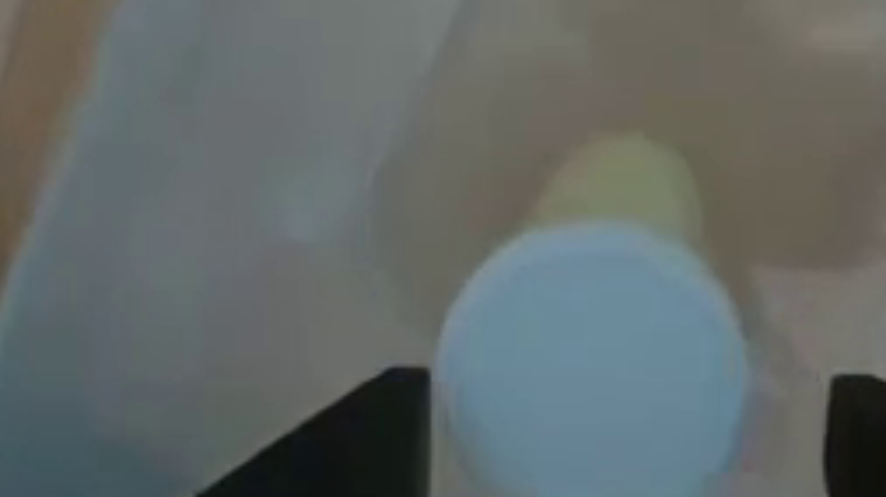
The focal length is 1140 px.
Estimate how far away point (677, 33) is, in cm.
16.3
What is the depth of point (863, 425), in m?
0.10
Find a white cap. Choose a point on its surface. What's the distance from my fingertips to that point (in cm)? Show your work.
Where the fingertips would meet: at (652, 435), depth ≈ 11.0 cm
White cap: at (583, 355), depth ≈ 10.0 cm
Ahead = object depth - fingertip depth = 10.0 - 11.0 = -1.0 cm
Right of the fingertips ≈ -0.7 cm
Down from the fingertips ≈ -0.9 cm
Total distance = √(ahead² + right² + down²) = √((-1.0)² + (-0.7)² + (-0.9)²) = 1.5 cm
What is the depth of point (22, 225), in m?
0.17
